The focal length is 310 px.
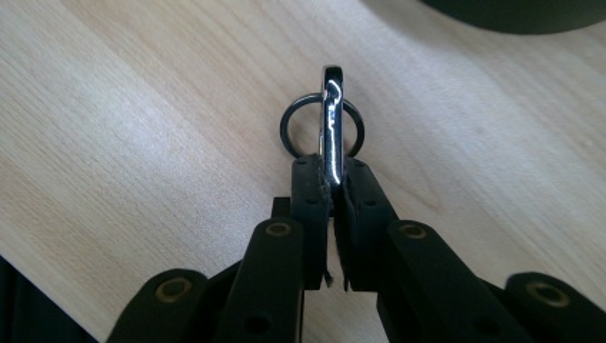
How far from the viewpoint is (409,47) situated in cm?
11.8

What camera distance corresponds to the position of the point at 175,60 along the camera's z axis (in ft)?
0.392

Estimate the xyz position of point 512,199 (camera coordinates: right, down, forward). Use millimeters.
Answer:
(81, 11, 120)

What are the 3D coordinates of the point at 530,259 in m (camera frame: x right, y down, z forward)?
(0.089, 0.035, 0.121)

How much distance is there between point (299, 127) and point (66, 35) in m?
0.098

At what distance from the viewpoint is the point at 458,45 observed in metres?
0.117

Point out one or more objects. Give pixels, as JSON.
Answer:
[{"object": "key ring", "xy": [329, 125]}]

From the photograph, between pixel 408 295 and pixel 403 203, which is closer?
pixel 408 295

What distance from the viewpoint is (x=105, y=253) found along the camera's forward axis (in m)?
0.123

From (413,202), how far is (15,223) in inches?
6.24

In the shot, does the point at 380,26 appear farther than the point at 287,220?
Yes

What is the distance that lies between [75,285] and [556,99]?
20.2cm

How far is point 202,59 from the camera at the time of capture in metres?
0.119

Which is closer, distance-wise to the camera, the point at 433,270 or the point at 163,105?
the point at 433,270

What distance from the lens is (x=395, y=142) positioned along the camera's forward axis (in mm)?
120

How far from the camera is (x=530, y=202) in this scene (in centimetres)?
12.0

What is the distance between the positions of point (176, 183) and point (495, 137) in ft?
0.409

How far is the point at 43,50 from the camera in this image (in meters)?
0.120
